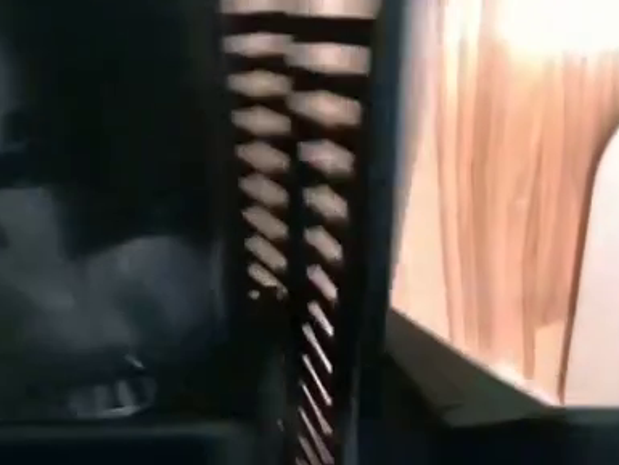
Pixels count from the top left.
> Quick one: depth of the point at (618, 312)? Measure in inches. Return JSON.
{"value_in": 8.0}
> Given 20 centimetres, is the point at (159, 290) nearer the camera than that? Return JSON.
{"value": true}
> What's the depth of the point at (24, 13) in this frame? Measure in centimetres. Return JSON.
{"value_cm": 9.6}
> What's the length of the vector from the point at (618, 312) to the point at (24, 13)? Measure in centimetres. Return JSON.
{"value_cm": 21.4}
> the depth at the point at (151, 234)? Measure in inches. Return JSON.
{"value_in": 4.7}
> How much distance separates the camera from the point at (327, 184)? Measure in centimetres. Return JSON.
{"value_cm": 8.8}
